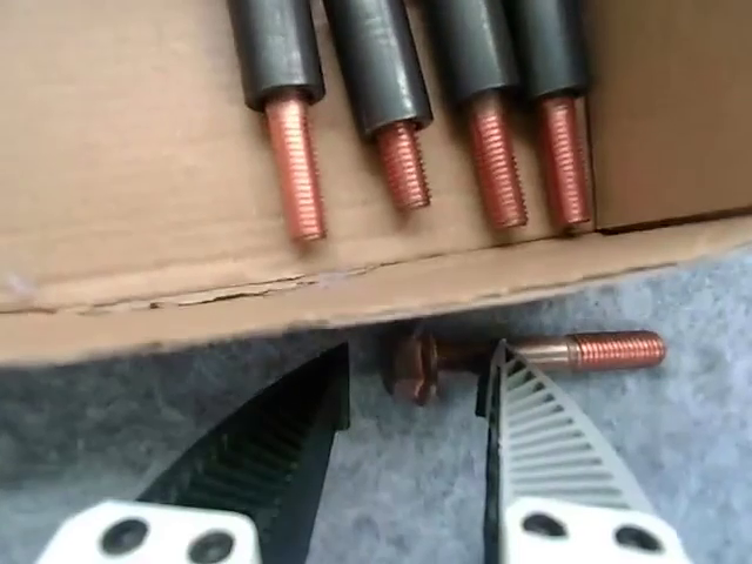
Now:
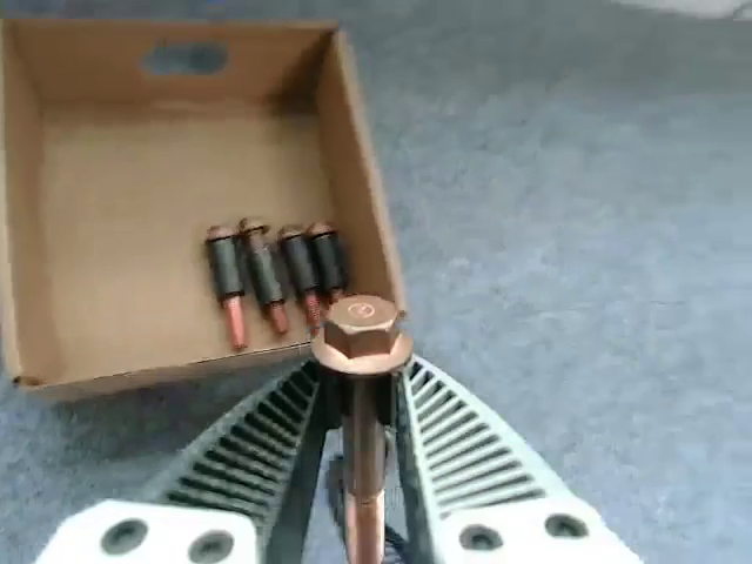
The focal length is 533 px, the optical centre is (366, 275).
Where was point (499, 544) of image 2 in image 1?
on the gripper
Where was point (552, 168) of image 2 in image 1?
out of view
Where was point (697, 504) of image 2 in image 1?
out of view
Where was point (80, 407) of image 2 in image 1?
out of view
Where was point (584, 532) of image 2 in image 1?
on the gripper
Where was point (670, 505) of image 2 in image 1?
out of view
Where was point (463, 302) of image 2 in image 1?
out of view
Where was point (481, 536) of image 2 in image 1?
on the gripper
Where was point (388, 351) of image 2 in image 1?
moved
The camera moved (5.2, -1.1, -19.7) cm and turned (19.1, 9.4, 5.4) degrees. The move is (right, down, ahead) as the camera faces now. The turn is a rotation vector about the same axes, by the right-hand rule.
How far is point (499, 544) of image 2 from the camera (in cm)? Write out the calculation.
Same point in image 1: it moves with the camera, so can't triangulate
Depth ≈ 7.1 cm
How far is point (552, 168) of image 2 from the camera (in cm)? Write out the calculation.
Same point in image 1: out of view, so can't triangulate
Depth ≈ 41.7 cm
